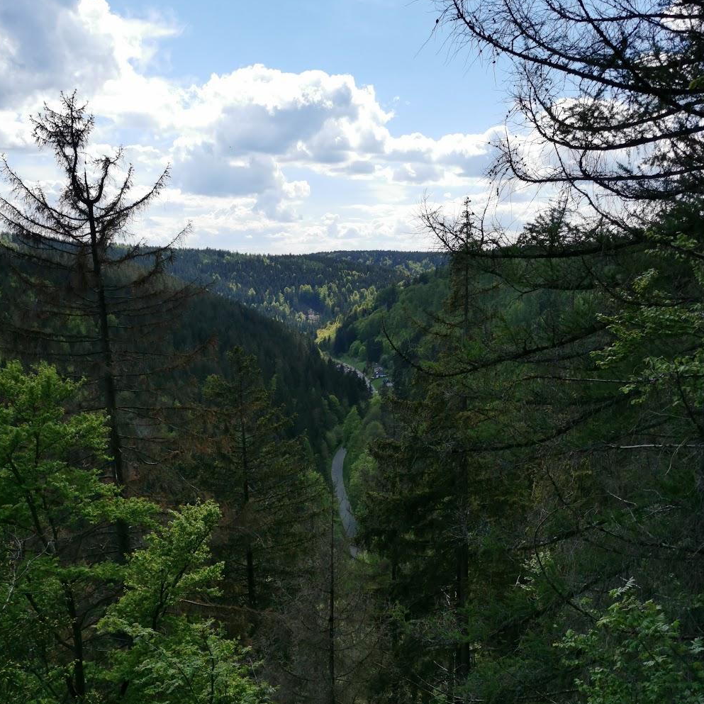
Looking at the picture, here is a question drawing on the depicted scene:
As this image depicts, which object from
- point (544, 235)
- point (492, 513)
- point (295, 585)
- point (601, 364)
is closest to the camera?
point (601, 364)

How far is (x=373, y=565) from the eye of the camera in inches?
640

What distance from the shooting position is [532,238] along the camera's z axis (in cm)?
531

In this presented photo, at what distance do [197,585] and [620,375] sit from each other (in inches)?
257

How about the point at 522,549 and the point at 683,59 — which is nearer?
the point at 683,59

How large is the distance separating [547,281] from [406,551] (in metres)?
10.3

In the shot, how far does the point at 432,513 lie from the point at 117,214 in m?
9.50

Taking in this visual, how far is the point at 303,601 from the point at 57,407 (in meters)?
7.75

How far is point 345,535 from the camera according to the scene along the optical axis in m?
15.2

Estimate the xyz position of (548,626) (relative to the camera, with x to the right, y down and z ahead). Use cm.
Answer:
(274, 384, 795)

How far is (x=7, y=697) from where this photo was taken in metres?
5.39

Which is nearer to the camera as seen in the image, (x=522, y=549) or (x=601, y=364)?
(x=601, y=364)

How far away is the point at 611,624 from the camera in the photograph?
3.99m

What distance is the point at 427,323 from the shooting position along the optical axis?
1266 cm

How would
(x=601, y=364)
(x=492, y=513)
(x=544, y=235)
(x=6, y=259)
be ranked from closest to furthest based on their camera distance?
(x=601, y=364), (x=544, y=235), (x=6, y=259), (x=492, y=513)

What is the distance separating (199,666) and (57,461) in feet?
10.6

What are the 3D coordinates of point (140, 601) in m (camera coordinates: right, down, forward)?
(-2.84, 3.34, 7.46)

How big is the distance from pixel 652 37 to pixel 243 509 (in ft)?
45.7

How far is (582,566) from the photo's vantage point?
7.10 m

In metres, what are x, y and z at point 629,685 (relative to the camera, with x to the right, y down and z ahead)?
(2.03, 2.45, 4.19)

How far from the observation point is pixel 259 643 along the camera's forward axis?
14373 mm

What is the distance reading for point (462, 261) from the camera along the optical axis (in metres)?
5.57
